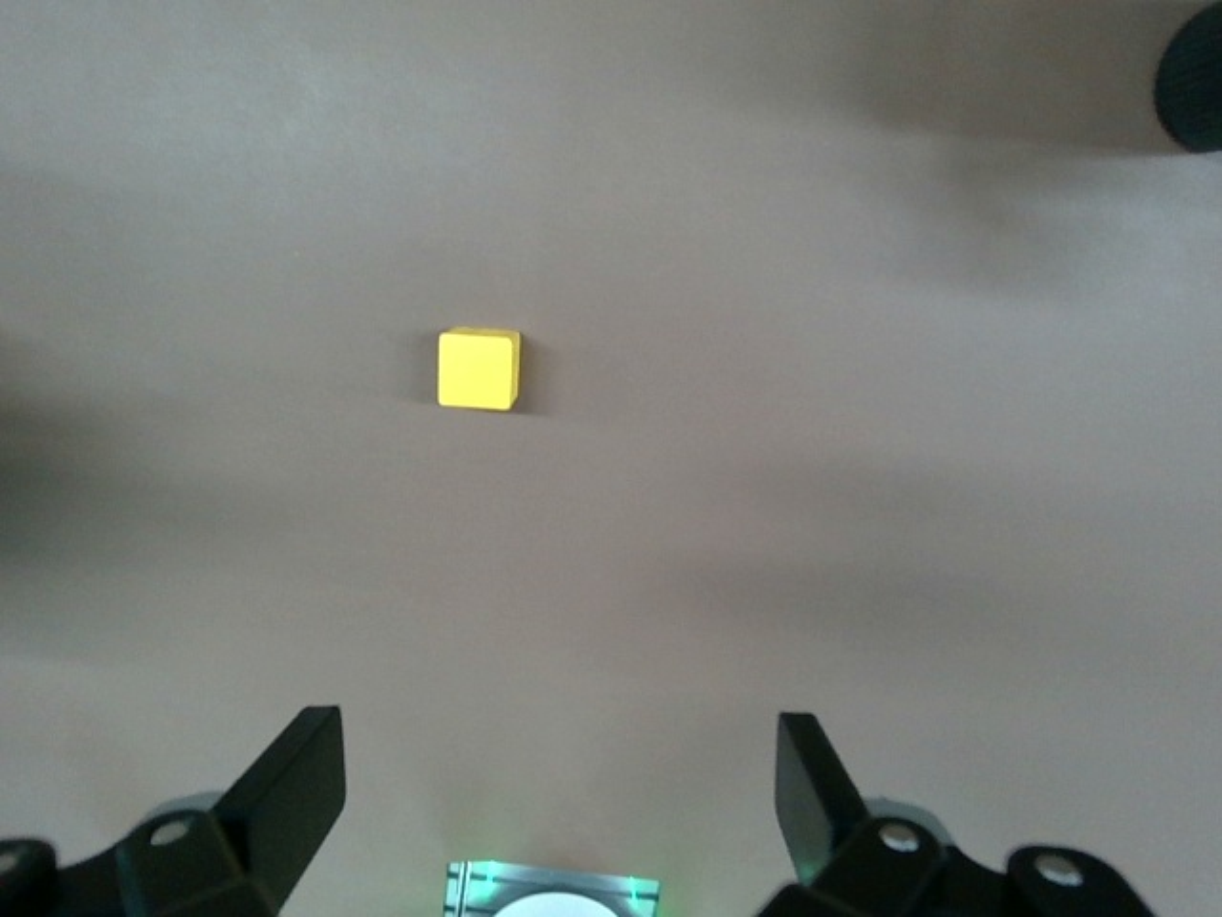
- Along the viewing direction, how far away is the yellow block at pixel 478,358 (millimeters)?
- 493 mm.
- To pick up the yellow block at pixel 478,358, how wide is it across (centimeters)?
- 5.3 cm.
